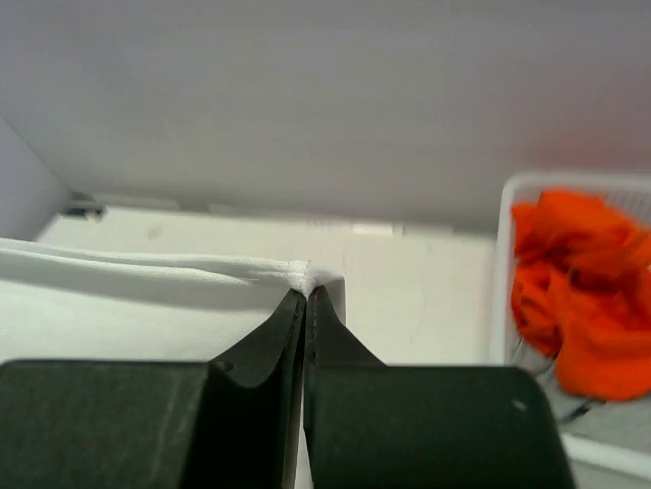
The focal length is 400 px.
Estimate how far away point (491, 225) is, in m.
0.622
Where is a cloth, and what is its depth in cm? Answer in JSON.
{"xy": [582, 282], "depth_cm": 42.3}
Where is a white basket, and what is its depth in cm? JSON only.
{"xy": [627, 193], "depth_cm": 48.9}
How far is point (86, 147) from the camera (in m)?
0.767
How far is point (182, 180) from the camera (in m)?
0.759
